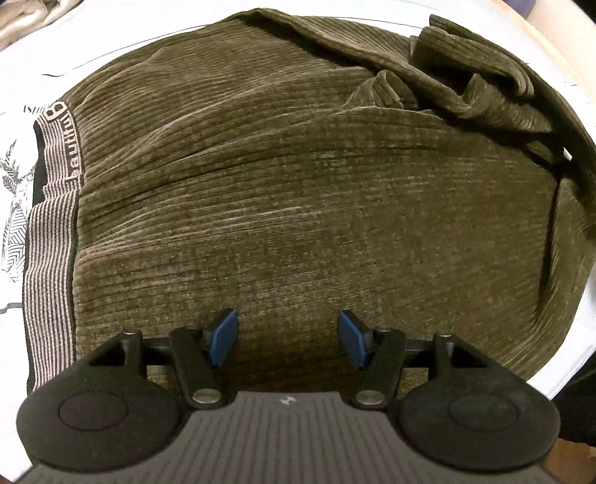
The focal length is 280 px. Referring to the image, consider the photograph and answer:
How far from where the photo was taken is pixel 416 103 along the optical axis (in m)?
0.180

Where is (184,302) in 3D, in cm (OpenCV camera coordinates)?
(-5.7, 2.8, 13.8)

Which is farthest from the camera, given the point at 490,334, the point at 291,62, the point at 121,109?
the point at 291,62

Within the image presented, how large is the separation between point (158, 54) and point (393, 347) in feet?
0.973

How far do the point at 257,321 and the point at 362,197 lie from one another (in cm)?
9.4

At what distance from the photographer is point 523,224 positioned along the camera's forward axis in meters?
0.161

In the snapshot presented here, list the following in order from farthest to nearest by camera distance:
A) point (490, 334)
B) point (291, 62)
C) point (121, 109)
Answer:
point (291, 62)
point (121, 109)
point (490, 334)

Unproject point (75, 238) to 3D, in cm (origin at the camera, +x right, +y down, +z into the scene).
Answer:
(-14.5, -0.8, 14.4)

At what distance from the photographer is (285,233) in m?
0.152

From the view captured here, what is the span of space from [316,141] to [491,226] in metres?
0.138

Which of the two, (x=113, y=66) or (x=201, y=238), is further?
(x=113, y=66)

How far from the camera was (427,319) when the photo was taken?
143 millimetres

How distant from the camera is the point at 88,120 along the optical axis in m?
0.163

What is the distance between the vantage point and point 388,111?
0.159 meters

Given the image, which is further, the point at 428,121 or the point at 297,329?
the point at 428,121

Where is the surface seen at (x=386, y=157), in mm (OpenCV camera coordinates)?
(62, -61, 168)

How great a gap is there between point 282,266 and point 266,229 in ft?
0.074

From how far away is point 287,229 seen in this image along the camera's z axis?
152mm

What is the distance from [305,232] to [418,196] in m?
0.079

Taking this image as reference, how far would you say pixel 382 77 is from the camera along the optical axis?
168 millimetres

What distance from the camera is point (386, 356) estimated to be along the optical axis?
8.1 centimetres

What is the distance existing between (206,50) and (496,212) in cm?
28.5
